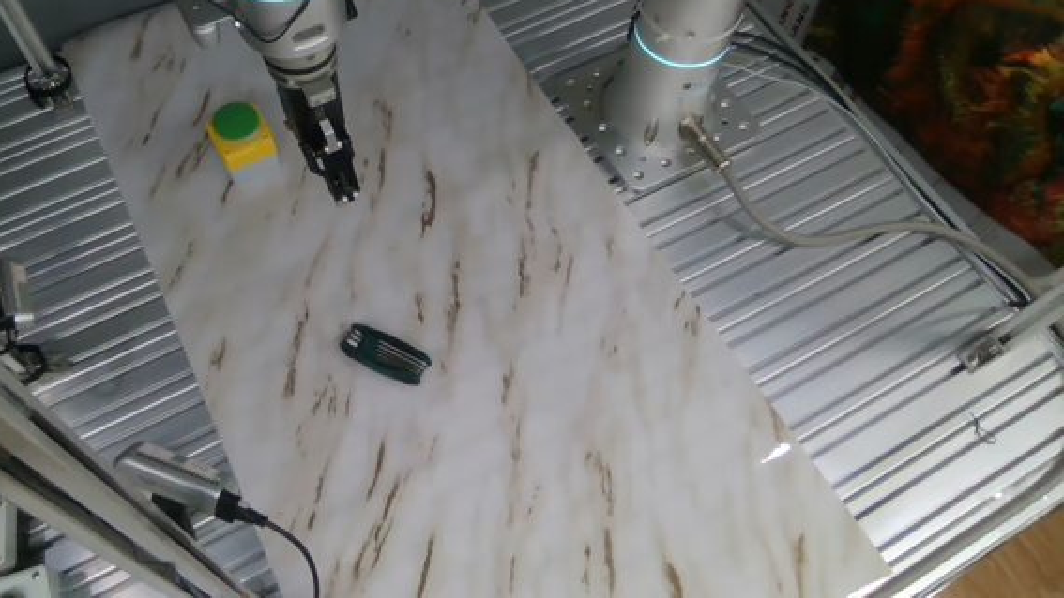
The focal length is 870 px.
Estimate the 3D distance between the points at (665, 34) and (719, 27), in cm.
6.4
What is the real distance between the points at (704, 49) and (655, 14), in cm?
7.7
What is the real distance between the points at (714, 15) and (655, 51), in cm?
9.2
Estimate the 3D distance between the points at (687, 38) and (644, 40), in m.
0.063
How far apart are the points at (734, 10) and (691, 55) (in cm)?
7.4
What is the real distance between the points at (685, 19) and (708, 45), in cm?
5.7
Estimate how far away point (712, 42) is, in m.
1.058
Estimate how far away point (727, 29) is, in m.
1.051
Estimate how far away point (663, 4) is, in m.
1.029
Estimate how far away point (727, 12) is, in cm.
101.8
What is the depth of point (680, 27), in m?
1.037
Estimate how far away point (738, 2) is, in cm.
101.7
